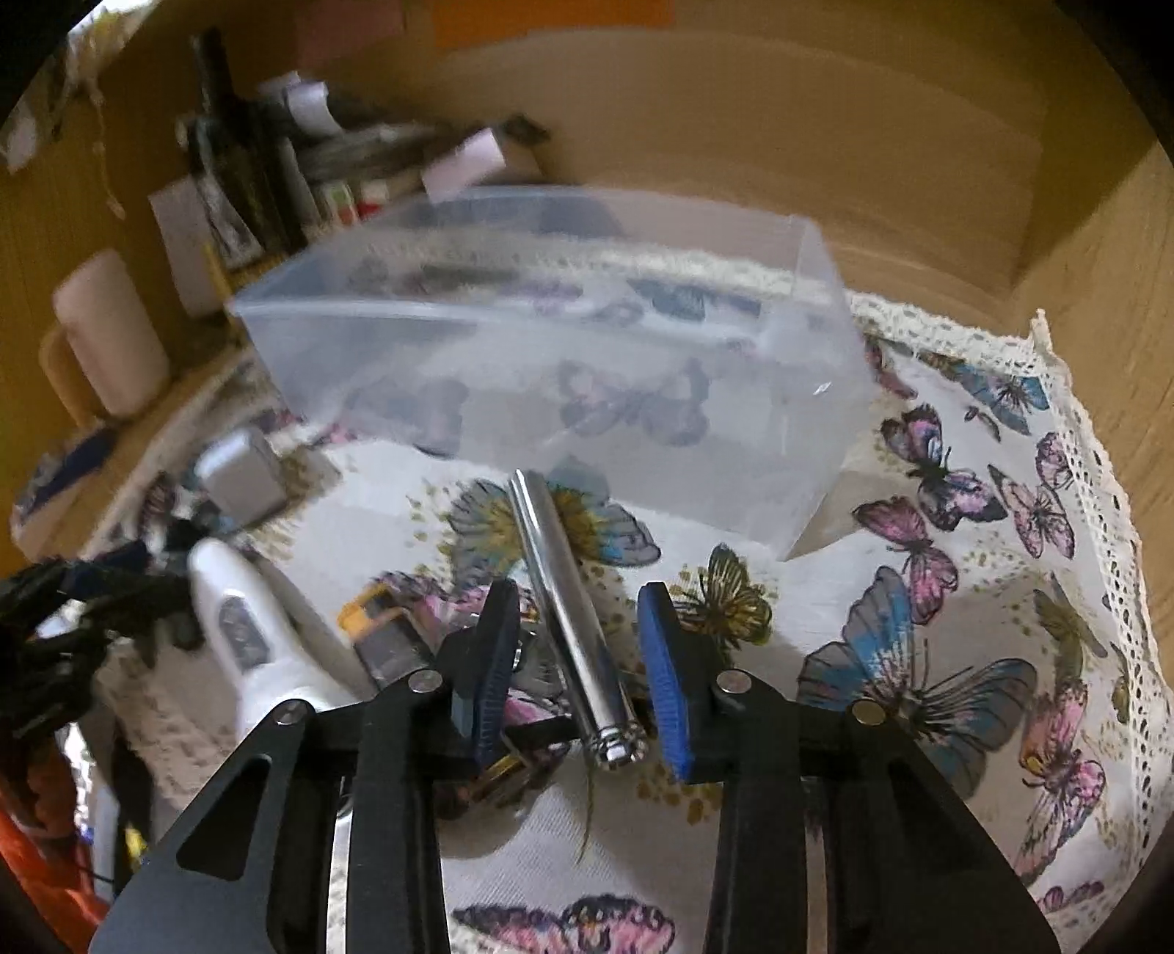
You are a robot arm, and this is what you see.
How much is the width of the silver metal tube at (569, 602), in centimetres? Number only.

1.5

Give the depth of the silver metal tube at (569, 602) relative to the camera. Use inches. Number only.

5.0

